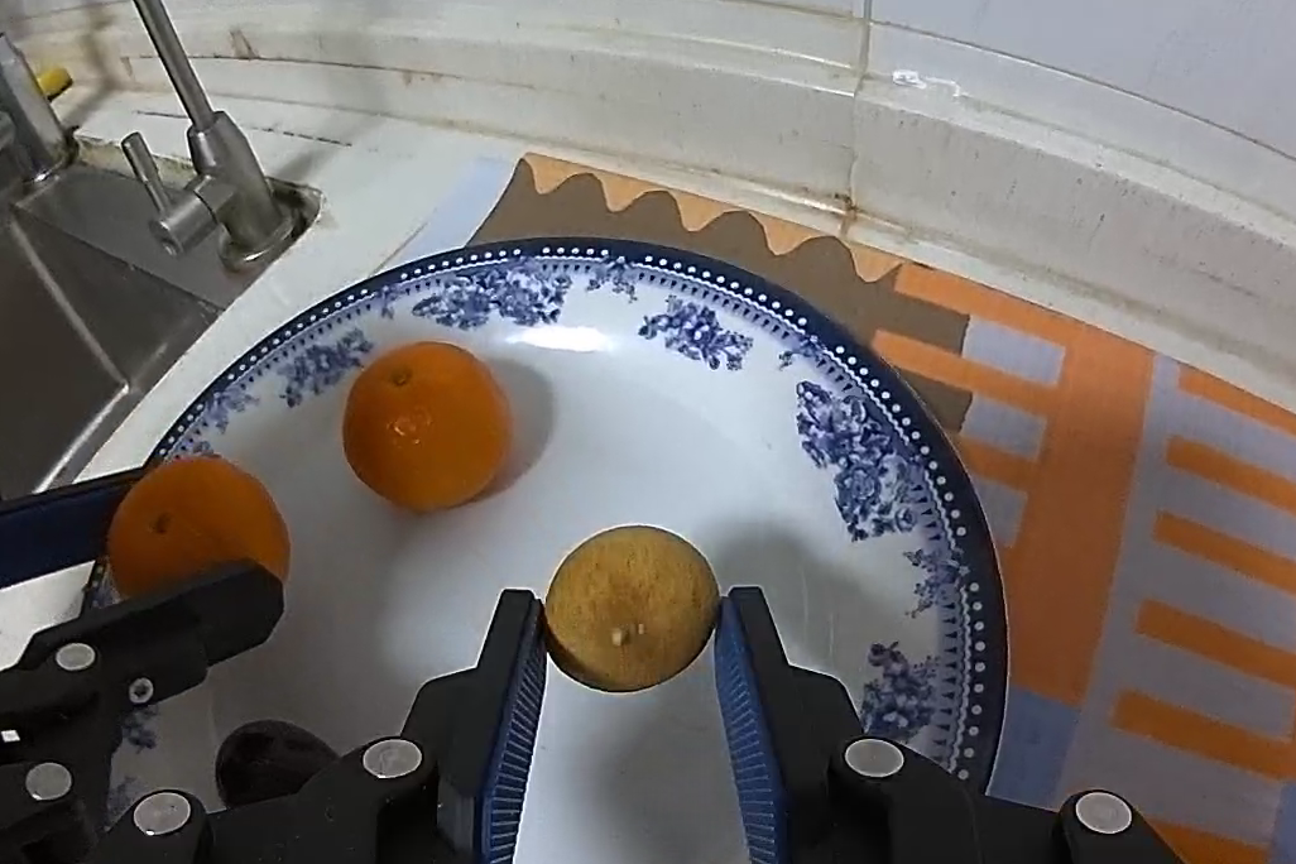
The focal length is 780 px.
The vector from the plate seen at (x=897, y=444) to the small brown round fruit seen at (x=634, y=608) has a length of 3 inches.
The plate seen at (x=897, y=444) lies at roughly 7 inches from the camera.
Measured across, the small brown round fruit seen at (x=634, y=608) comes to 1 inch.
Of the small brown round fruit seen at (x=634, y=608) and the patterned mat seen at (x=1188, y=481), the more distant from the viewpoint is the patterned mat.
